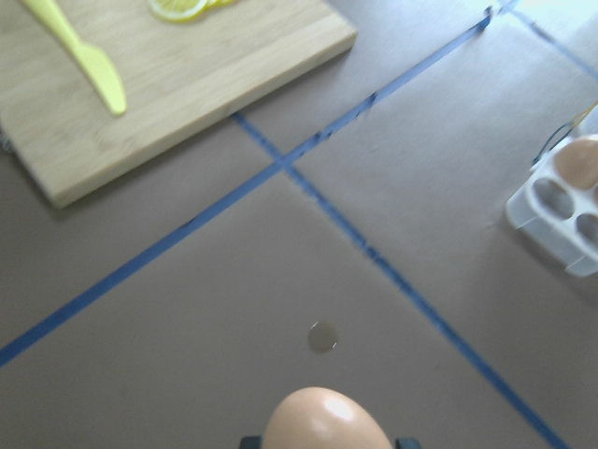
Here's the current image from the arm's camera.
Estimate the camera's range to the surface at (x=279, y=247). Measure in mm.
Answer:
348 mm.
Check: the surface at (x=273, y=326) nearer than 600 mm to camera? (Y/N)
Answer:
Y.
The surface at (x=32, y=252) is how far from the camera, in mm?
Answer:
310 mm.
What's the distance to the surface at (x=257, y=232) from the camera position, in mm?
Answer:
350 mm.
Give the depth of the surface at (x=546, y=328) relative to the camera. Measure in mm.
Answer:
357 mm.
Could you estimate how far the surface at (x=83, y=286) is from the camera, in mm?
Answer:
305 mm.
Camera distance of the surface at (x=89, y=49), in mm?
Answer:
382 mm.
